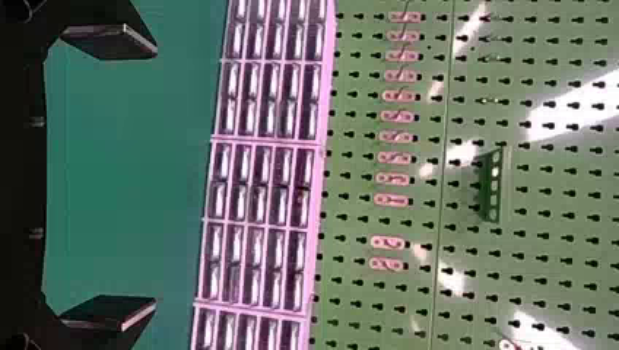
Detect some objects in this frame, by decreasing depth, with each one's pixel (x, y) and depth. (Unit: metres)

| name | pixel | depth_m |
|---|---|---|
| green pegboard | [498, 226] | 0.704 |
| green pegboard holder | [489, 165] | 0.696 |
| pink storage rack | [262, 215] | 0.615 |

